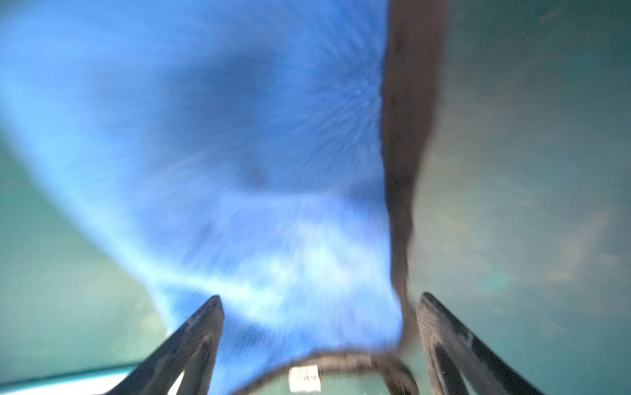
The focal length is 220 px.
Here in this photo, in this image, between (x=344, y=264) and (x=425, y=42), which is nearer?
(x=425, y=42)

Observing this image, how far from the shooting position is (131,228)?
12.6 centimetres

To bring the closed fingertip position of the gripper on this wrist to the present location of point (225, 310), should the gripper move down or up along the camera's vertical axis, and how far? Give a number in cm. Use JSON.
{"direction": "down", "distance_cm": 2.4}

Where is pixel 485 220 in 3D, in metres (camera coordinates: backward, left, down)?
(-0.125, -0.096, 0.017)

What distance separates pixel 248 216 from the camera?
0.405 feet

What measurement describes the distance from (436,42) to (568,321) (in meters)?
0.192

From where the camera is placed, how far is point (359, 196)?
12.0 centimetres

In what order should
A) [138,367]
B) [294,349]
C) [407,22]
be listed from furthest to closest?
[294,349], [407,22], [138,367]

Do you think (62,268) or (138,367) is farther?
(62,268)

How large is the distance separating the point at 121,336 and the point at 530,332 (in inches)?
11.07

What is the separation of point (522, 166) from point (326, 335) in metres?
0.149

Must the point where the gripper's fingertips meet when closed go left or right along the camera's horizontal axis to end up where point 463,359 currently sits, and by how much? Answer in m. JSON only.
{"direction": "right", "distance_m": 0.046}

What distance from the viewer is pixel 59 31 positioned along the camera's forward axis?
0.313 ft

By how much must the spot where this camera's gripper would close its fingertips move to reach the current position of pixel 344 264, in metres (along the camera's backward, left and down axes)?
(-0.039, -0.017, -0.008)

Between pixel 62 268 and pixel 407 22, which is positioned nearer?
pixel 407 22

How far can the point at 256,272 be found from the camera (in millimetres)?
135

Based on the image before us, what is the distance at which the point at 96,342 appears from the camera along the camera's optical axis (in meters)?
0.154

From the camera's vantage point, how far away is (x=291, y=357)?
0.517ft

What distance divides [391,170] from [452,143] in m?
0.032

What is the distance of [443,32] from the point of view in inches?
3.81

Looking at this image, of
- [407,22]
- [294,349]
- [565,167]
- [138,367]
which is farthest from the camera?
[294,349]

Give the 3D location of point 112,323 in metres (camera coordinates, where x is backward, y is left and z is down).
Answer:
(-0.148, 0.136, 0.085)

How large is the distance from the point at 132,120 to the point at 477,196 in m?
0.181

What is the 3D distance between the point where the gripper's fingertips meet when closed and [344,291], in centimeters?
5.0

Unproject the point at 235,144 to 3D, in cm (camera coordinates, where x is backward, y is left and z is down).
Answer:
(-11.1, 4.0, -2.0)

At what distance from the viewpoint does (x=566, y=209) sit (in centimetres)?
12.3

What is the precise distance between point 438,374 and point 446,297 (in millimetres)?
69
